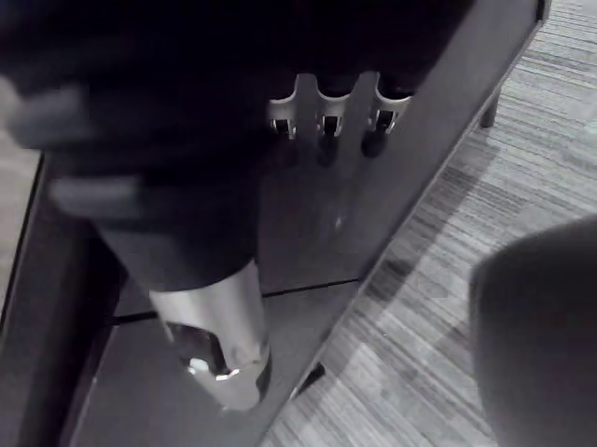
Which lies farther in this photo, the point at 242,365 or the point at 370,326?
the point at 370,326

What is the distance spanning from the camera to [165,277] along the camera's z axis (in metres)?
0.062

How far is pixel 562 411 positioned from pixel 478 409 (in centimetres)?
54.9

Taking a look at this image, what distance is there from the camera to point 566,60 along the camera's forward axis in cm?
49.9

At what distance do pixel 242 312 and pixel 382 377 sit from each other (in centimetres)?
69.4

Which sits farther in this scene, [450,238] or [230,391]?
[450,238]

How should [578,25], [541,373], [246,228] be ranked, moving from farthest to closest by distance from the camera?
[578,25] → [541,373] → [246,228]

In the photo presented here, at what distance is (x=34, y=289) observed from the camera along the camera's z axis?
0.086m

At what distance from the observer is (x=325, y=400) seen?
2.401 feet

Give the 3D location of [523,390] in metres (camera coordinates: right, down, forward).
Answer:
(0.112, 0.076, 0.133)

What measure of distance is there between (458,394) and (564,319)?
0.552 metres

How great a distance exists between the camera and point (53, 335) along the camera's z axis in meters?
0.098

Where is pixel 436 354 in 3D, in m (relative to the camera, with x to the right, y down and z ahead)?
(0.306, 0.254, 0.589)

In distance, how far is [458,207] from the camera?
0.579m

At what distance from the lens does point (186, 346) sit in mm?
73

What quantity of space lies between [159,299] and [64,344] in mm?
67

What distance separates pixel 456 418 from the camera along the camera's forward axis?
558 mm

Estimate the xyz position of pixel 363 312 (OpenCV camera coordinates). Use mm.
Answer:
(180, 194, 691)

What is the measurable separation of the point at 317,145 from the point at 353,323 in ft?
2.033

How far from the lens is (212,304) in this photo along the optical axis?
67mm

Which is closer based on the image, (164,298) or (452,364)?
(164,298)

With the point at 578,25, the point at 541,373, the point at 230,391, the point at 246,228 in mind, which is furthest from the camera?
the point at 578,25
